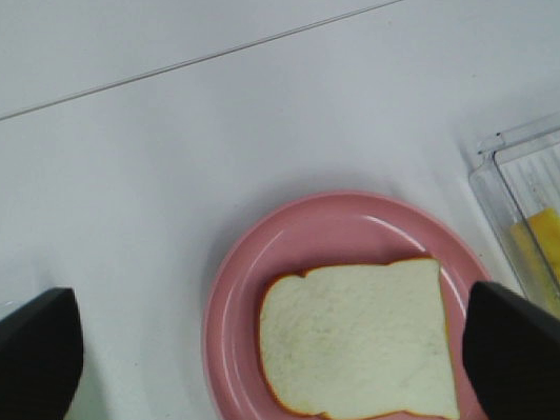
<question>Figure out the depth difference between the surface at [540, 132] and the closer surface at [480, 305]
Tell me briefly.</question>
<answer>by 0.272 metres</answer>
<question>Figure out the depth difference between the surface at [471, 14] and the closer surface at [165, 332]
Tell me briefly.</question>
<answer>by 0.077 metres</answer>
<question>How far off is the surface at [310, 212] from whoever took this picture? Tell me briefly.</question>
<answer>About 0.381 metres from the camera.</answer>
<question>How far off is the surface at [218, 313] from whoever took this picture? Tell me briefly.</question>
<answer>Around 0.358 metres.</answer>
